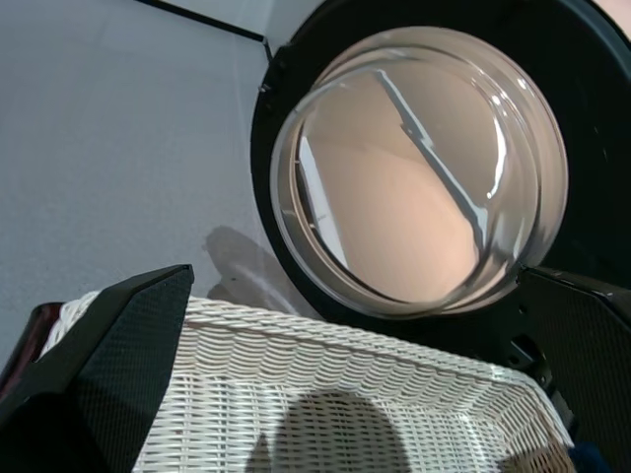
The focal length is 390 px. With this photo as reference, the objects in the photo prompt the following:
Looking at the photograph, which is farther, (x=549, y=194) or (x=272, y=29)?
(x=272, y=29)

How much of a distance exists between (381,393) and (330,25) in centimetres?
34.2

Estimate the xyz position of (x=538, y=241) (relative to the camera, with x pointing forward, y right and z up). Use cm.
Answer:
(33.0, 19.5, -0.2)

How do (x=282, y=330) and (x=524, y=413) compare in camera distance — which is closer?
(x=282, y=330)

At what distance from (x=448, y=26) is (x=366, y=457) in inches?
13.84

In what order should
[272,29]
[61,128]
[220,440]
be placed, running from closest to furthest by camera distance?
[220,440]
[61,128]
[272,29]

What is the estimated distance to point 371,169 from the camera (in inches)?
14.60

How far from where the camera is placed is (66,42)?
1.05m

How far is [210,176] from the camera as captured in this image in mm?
938

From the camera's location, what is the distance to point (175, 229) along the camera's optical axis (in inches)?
30.88

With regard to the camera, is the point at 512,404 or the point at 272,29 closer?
the point at 512,404

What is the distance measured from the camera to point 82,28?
112.8 cm

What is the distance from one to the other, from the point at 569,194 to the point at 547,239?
42mm

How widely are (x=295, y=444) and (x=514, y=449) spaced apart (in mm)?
253

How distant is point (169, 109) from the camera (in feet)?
3.44

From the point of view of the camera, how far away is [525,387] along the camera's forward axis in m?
0.37

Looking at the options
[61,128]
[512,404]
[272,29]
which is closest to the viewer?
[512,404]

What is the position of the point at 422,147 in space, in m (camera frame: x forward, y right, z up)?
(0.343, 0.097, 0.083)

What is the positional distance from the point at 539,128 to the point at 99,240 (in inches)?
27.24

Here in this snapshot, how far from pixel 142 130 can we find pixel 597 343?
1.03 metres

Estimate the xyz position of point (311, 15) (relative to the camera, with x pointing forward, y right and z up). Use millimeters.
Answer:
(394, -2, 232)

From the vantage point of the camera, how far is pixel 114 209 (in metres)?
0.75

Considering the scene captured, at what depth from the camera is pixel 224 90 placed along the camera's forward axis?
1.25m
